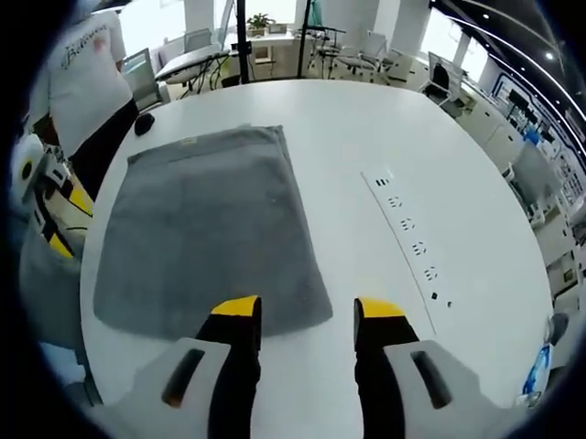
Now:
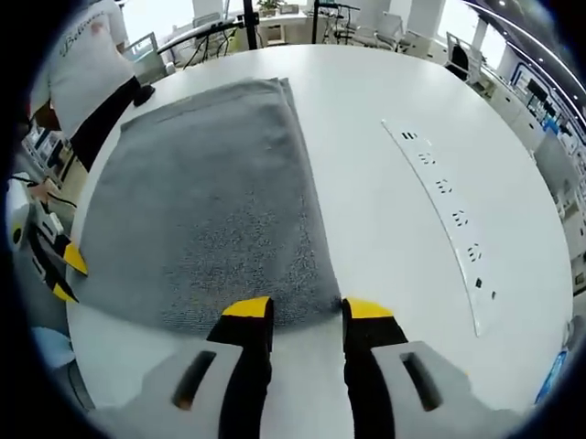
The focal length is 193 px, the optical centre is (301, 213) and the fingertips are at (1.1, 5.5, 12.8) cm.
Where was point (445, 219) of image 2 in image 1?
[406, 249]
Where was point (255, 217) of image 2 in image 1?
[259, 258]
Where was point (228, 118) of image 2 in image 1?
[234, 168]
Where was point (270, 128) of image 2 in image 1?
[270, 180]
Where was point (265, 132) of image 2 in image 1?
[266, 184]
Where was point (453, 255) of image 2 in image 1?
[412, 276]
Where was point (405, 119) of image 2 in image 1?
[381, 162]
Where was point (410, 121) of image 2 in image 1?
[386, 163]
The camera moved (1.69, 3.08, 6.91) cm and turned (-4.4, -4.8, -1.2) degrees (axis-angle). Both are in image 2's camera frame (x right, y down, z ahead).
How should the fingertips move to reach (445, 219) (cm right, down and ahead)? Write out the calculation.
Match in image 1: (406, 249)
Lens distortion: too large to triangulate
Depth: about 15.7 cm
Right of the camera: about 14.7 cm
Down from the camera: about 0.6 cm
Offset = (right, down, depth) - fingertips = (14.7, 0.6, 15.7) - (1.1, 5.5, 12.8) = (13.6, -4.9, 2.9) cm
Would closing now pinch that exact spot? no
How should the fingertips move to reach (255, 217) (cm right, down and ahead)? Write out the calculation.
Match in image 1: (259, 258)
Lens distortion: small
Corrected for the turn = (259, 258) rotated by (4.4, 4.8, 1.2) degrees = (275, 241)
Disparity in y = 241 - 217 = 24 px
Pixels from centre = 241 - 213 = 28 px
Depth = (focal length * move down - pixels from centre * move ahead) / disparity = (193 * 3.08 - 28 * 6.91) / 24 = (594.44 - 193.48) / 24 = 400.96 / 24 = 16.7 cm
Right of the camera = (x - centre x) * depth / focal length = (255 - 301) * 16.7 / 193 = -4.0 cm
Down from the camera = (y - centre y) * depth / focal length = (217 - 213) * 16.7 / 193 = 0.3 cm
Offset = (right, down, depth) - fingertips = (-4.0, 0.3, 16.7) - (1.1, 5.5, 12.8) = (-5.1, -5.2, 3.9) cm
Would closing now pinch that exact spot? no
